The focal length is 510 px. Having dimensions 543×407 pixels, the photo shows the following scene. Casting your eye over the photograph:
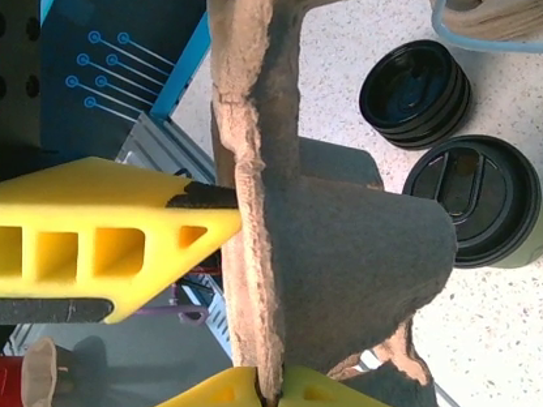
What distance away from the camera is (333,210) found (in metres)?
0.09

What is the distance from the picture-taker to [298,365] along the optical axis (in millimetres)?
95

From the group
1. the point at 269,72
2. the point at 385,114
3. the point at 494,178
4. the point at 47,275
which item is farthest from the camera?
the point at 385,114

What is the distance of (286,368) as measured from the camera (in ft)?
0.29

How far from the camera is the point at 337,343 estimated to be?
0.315 feet

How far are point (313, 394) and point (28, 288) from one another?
0.06 metres

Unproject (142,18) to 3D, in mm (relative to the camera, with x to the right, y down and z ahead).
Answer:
(-191, -274, 755)

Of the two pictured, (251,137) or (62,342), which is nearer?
(251,137)

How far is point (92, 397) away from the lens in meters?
0.74

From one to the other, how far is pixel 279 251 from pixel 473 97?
438 mm

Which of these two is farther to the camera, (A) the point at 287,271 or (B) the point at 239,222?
(B) the point at 239,222

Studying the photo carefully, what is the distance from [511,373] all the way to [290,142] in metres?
0.38

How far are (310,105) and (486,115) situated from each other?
0.674ft

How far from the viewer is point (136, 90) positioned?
2.659 feet

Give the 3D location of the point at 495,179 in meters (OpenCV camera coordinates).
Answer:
(0.137, -0.015, 0.314)

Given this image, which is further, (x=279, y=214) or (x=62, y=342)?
(x=62, y=342)

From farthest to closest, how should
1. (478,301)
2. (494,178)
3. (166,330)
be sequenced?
(166,330)
(478,301)
(494,178)

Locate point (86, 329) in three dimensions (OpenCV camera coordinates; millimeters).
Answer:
(-289, 197, 793)

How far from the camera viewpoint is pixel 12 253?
10.1 centimetres

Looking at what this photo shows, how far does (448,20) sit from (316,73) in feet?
0.69

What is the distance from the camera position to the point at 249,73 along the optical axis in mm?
75

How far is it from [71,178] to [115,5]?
687 mm

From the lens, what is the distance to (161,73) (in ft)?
2.69
